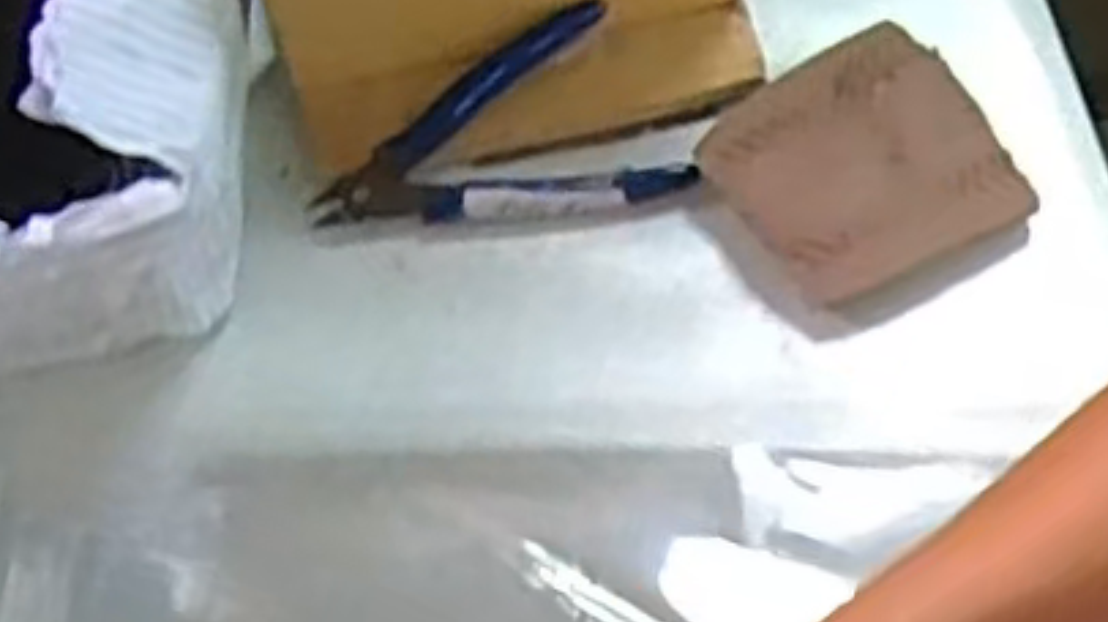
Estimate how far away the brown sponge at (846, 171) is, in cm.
54.6
